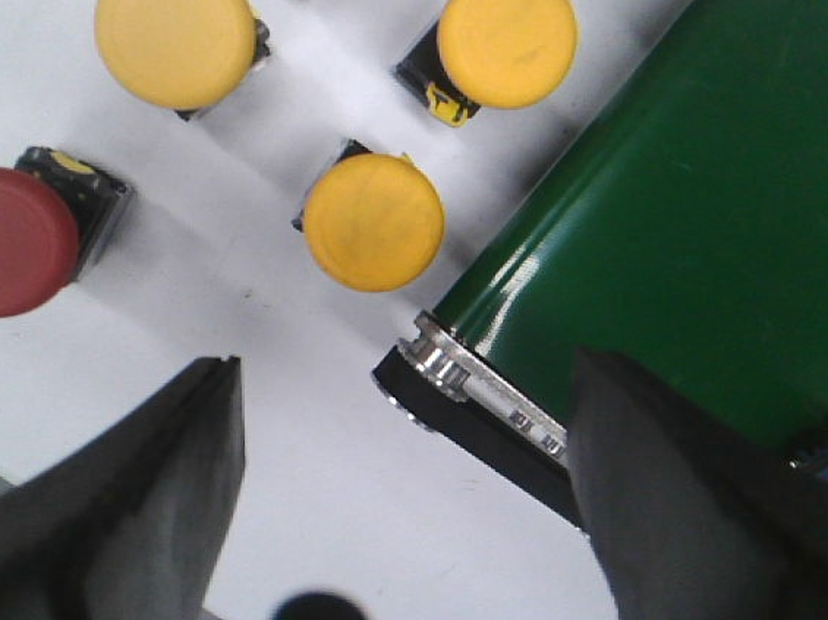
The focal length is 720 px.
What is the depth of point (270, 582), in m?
0.281
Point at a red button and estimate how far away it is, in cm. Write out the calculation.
Location: (5, 227)
Edges: (7, 169), (7, 315)
Size in pixels = 315 - 169 = 146 px
Real size ≈ 3.6 cm
Depth = focal length · real size / size in pixels = 720 · 3.6 / 146 = 17.8 cm
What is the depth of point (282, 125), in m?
0.257
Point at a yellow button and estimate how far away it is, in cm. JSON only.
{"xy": [175, 19], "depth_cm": 17.6}
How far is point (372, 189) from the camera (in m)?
0.191
